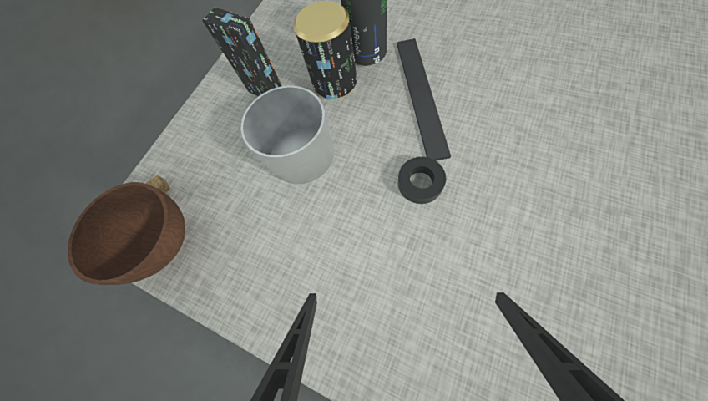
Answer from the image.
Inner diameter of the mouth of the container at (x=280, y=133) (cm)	10.0 cm
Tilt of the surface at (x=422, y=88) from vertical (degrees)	90°
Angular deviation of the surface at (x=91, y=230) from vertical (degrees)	6°
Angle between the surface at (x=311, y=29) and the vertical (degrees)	90°
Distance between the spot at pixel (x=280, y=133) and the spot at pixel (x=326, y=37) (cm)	14.9 cm
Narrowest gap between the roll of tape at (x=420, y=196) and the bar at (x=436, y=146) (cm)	0.4 cm
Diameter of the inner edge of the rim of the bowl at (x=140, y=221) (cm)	11.4 cm
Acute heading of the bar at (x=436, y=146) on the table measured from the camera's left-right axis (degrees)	83°
